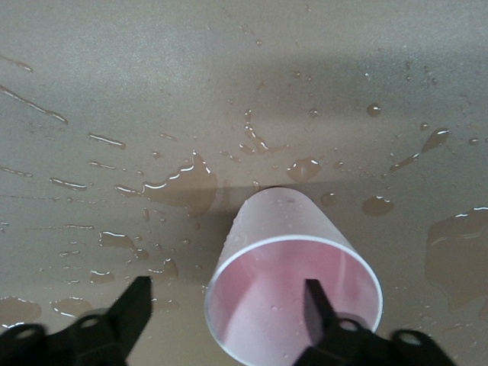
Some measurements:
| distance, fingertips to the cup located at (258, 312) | 1.9 cm. |
